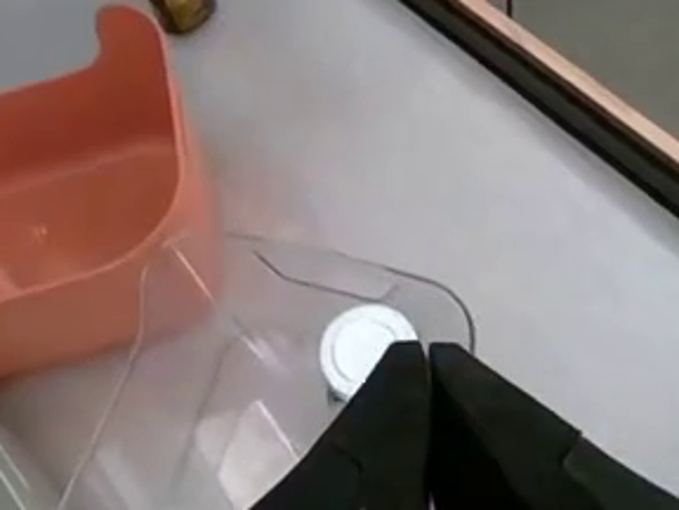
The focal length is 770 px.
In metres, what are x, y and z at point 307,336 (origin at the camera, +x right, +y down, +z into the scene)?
(-0.019, 0.050, 0.472)

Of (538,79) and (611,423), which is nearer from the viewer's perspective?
(611,423)

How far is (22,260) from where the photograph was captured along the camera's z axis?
0.531 m

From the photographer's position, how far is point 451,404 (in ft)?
0.275

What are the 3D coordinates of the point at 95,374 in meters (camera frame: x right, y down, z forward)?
(-0.153, 0.075, 0.487)

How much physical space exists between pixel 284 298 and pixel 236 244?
54 millimetres

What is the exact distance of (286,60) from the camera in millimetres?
576

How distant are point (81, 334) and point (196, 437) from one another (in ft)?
0.297

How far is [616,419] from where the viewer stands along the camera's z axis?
417mm

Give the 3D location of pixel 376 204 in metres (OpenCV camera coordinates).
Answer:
(0.025, -0.034, 0.505)

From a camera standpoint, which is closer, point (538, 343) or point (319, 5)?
point (538, 343)

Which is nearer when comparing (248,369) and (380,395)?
(380,395)

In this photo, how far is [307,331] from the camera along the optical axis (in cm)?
47.3

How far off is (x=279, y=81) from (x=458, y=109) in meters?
0.137

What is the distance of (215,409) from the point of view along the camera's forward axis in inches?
18.18

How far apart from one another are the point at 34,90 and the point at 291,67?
0.592 feet

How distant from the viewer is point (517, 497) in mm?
64

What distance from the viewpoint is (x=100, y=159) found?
55.2cm

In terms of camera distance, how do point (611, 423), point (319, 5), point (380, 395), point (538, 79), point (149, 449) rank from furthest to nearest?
point (319, 5) > point (538, 79) > point (149, 449) > point (611, 423) > point (380, 395)

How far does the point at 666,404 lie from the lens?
16.35 inches

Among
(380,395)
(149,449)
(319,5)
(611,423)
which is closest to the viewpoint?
(380,395)

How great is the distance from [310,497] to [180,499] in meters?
0.407

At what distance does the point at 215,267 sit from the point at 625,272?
0.253 meters
